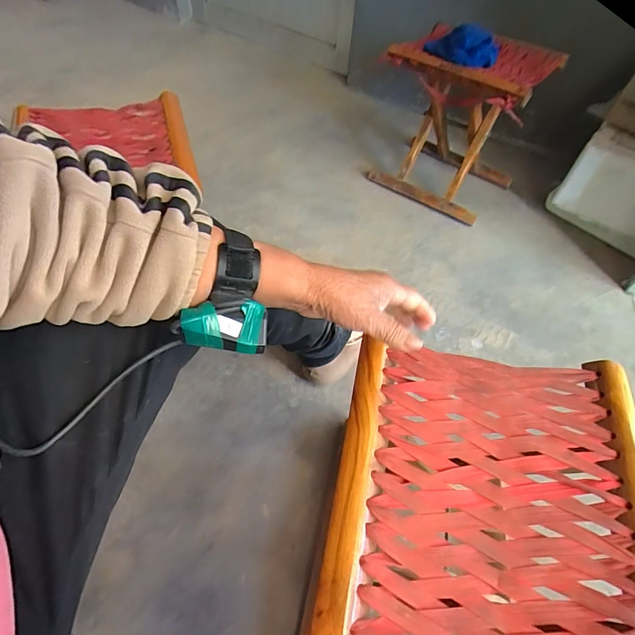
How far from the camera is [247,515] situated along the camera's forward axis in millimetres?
565

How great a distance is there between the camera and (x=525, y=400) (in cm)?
37.4

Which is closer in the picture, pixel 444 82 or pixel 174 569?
pixel 174 569

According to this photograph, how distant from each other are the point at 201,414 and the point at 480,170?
3.039 ft

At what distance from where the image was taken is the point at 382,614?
0.277 meters

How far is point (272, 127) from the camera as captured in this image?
1.230 meters

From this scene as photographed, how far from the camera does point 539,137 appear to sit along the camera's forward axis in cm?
108.3

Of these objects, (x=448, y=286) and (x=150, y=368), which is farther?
(x=448, y=286)

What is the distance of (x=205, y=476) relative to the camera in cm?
59.6

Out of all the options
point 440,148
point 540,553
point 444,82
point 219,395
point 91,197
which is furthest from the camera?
point 440,148

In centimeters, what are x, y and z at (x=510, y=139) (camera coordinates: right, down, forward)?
(56.8, -52.4, 117.7)

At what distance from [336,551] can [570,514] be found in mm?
190

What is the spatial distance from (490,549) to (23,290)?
0.377 m

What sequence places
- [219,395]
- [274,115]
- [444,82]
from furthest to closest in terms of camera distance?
[274,115] > [444,82] > [219,395]

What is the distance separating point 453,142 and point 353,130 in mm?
309

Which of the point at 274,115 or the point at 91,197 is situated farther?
the point at 274,115

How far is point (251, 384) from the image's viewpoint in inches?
27.24

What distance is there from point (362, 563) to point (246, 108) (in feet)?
4.146

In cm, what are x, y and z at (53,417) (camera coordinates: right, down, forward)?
(-20.1, 7.6, 30.5)

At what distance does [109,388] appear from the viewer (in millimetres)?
322

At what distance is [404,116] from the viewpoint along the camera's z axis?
1267 millimetres

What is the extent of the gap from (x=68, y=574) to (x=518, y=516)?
1.123ft

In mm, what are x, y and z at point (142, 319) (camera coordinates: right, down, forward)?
(-135, 2, 307)
